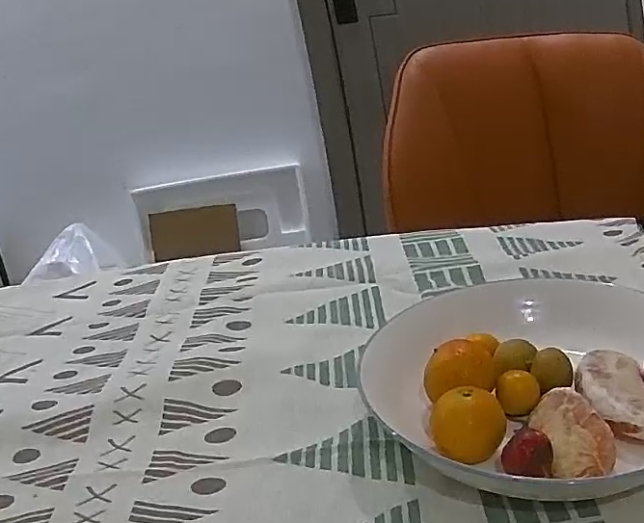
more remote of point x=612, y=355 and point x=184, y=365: point x=184, y=365
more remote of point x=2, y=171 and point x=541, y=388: point x=2, y=171
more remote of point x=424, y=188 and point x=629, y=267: point x=424, y=188
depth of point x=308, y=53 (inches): 71.4
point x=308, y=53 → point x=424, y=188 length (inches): 42.0
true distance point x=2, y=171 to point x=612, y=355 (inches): 76.6
